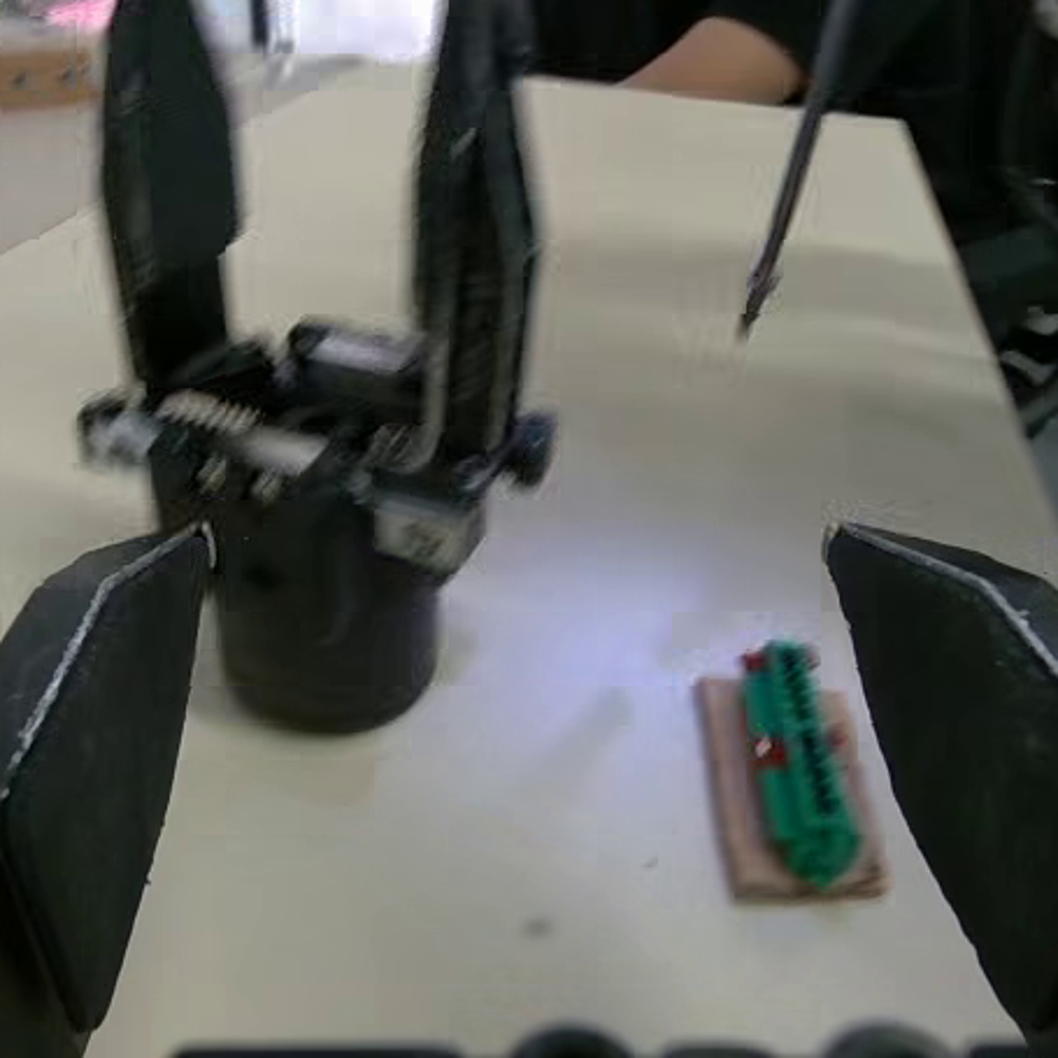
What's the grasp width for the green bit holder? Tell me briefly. That'd be about 15 mm.
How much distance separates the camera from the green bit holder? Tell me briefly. That's 157 mm.
